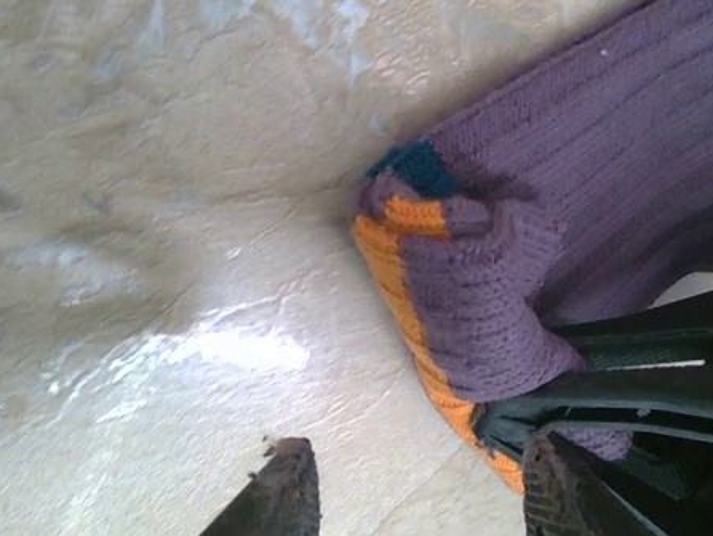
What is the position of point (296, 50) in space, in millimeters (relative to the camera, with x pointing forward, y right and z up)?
(102, -10, 35)

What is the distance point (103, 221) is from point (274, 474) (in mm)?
47

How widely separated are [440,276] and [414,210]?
1.2 centimetres

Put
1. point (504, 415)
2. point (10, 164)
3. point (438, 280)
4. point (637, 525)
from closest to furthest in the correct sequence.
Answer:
1. point (637, 525)
2. point (10, 164)
3. point (438, 280)
4. point (504, 415)

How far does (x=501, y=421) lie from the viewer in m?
0.132

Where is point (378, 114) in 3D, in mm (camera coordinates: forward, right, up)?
(114, 4, 28)

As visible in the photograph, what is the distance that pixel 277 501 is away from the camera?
7.6 cm

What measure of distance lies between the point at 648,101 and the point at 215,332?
108 millimetres

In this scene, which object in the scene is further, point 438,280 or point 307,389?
point 307,389

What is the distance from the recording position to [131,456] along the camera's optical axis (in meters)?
0.118

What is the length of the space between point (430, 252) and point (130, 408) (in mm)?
60

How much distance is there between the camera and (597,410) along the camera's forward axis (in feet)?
0.416

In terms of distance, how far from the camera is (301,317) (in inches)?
4.88

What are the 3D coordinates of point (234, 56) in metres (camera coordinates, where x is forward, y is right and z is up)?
(0.097, -0.019, 0.033)

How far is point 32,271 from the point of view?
9.6cm

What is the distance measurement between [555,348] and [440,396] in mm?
26

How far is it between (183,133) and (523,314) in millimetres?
68

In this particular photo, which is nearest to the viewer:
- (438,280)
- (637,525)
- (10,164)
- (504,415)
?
(637,525)

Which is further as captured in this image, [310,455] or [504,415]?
[504,415]

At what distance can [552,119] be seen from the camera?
5.00 inches

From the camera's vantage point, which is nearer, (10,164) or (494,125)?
(10,164)

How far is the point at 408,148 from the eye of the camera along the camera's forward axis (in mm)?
115

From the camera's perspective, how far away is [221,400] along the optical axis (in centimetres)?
12.3
